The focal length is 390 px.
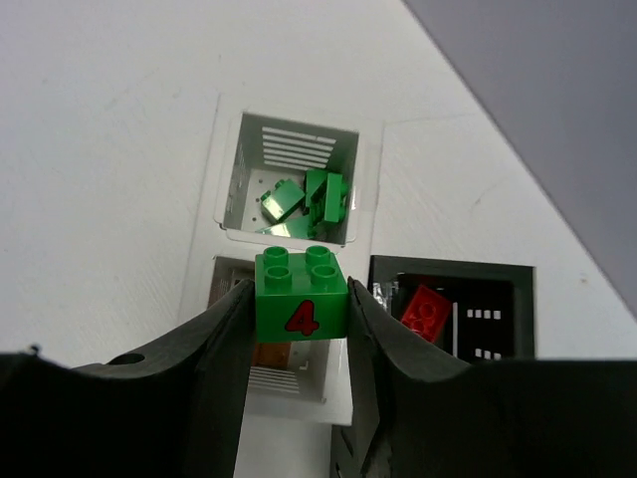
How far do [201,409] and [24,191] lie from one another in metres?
0.373

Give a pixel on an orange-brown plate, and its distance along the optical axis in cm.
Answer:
[274, 353], 31.4 cm

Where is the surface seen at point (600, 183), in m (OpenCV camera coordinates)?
(0.248, -0.054, 0.340)

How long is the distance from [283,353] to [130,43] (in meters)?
0.330

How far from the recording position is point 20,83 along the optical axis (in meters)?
0.360

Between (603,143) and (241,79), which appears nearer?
(603,143)

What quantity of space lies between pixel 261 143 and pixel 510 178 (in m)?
0.263

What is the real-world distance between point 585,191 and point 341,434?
0.307 m

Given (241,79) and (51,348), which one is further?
(241,79)

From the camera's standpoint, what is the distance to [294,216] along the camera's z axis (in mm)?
330

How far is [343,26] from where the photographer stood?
0.404 m

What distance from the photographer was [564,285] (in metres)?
0.388

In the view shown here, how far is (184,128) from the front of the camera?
0.370 metres

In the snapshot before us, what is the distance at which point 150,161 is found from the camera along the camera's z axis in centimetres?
36.2

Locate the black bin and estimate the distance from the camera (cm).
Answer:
[448,265], 24.2 cm

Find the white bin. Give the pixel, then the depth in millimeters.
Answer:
[367, 179], 246 millimeters

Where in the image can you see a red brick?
(427, 312)

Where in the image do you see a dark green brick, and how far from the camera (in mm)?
(301, 293), 125 mm

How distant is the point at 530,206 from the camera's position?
396 mm

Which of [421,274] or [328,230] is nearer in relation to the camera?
[421,274]

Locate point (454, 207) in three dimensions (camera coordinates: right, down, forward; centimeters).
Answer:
(13.5, -3.7, 38.7)

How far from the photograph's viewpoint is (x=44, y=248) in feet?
1.119
